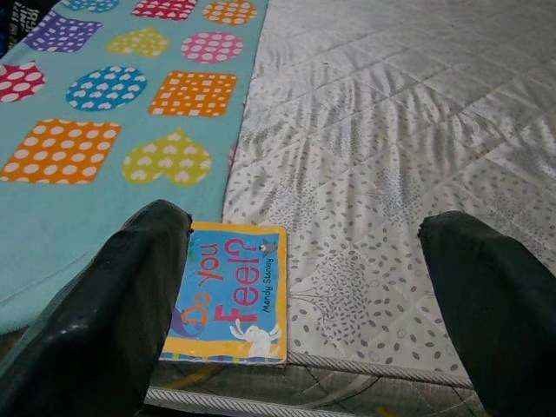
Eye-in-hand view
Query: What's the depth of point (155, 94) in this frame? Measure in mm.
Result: 626 millimeters.
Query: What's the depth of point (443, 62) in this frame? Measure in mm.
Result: 729 millimeters.
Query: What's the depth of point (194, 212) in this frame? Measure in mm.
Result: 457 millimeters.
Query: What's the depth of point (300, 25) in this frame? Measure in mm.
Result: 815 millimeters.
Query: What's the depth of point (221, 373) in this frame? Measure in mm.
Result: 351 millimeters.
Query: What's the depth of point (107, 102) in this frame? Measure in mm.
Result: 604 millimeters.
